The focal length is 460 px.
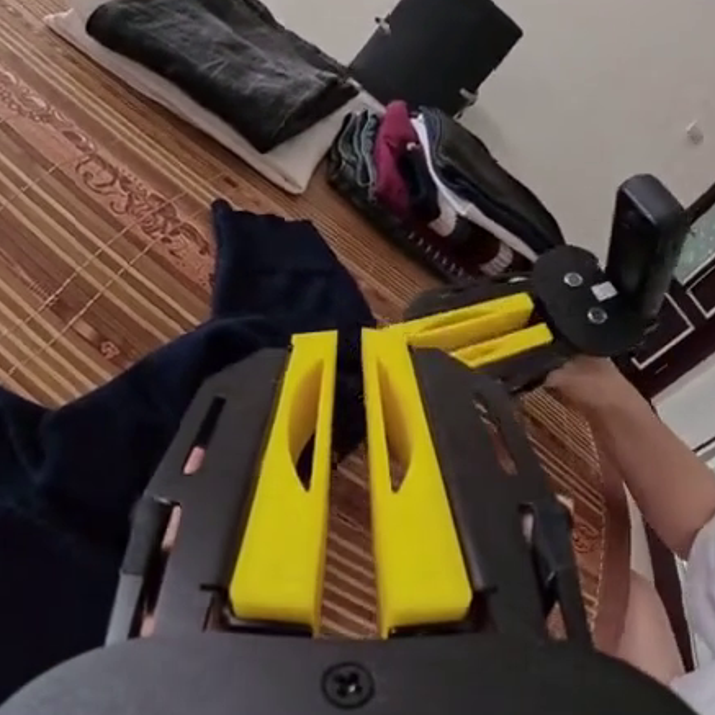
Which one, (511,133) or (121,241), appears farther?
(511,133)

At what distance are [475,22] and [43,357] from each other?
226.2cm

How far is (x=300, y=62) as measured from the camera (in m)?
0.65

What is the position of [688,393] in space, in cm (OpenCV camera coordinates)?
(269.7, 32.2, 320.6)

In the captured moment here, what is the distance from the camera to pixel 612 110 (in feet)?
7.87

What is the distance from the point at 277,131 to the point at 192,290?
21.8 centimetres

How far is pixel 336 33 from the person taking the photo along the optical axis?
2.40 metres

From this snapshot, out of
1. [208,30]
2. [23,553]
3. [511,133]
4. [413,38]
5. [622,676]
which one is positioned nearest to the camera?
[622,676]

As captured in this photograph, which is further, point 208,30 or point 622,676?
point 208,30

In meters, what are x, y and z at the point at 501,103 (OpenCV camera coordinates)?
(0.924, -1.585, 2.557)

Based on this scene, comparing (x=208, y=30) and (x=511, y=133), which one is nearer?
(x=208, y=30)

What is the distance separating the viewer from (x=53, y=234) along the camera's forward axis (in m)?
0.28

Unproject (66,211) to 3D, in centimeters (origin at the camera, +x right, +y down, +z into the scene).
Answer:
(-21.6, -10.6, 28.9)

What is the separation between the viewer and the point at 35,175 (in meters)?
0.28

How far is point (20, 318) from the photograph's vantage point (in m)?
0.25

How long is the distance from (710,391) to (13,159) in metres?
4.09

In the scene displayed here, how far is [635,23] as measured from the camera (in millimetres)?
1997

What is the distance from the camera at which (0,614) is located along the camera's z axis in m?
0.15

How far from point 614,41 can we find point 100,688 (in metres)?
3.23

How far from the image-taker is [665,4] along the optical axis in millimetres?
1854

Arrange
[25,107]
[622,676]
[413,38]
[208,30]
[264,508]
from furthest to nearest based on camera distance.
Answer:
1. [413,38]
2. [208,30]
3. [25,107]
4. [264,508]
5. [622,676]

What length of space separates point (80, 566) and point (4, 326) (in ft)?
0.52
